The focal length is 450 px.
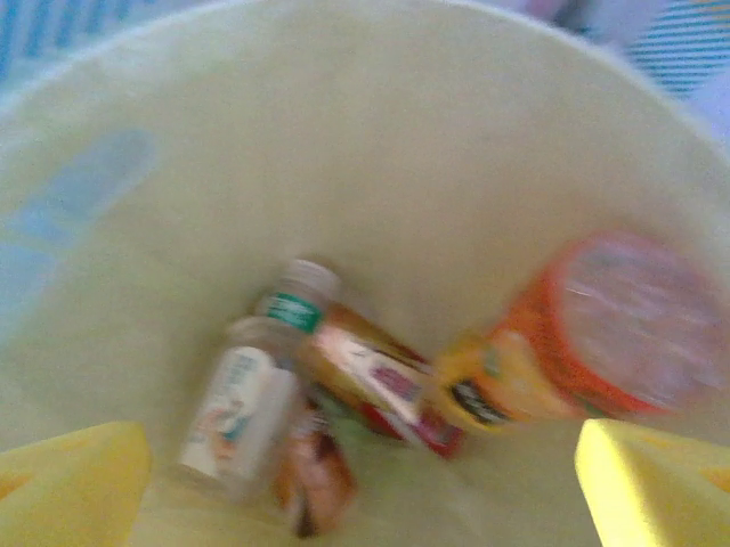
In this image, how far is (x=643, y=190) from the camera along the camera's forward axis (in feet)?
0.504

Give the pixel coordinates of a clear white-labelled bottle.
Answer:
(245,416)

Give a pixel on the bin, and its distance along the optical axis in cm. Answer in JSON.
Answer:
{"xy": [342, 137], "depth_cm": 19.0}

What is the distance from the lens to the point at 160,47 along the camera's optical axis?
5.00 inches

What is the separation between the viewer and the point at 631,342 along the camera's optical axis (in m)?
0.142

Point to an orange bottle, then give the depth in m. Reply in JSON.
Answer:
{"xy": [570, 352], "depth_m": 0.140}

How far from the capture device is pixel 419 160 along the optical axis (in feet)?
0.651

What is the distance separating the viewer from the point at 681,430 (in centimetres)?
15.8

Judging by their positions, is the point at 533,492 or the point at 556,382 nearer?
the point at 556,382

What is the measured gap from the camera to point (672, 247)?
15.4 cm

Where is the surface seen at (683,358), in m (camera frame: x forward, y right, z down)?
(0.143, 0.105, 0.027)

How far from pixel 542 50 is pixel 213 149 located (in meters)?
0.120

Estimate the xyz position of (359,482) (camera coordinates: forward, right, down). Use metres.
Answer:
(0.323, 0.001, 0.150)

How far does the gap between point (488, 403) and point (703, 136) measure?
137mm

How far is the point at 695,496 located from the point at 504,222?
160 millimetres

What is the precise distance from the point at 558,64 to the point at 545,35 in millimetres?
11

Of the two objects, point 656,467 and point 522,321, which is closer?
point 656,467

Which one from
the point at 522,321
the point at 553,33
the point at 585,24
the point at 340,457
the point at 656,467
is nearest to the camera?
the point at 656,467

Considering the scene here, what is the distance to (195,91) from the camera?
146 mm

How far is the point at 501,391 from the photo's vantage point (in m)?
0.196
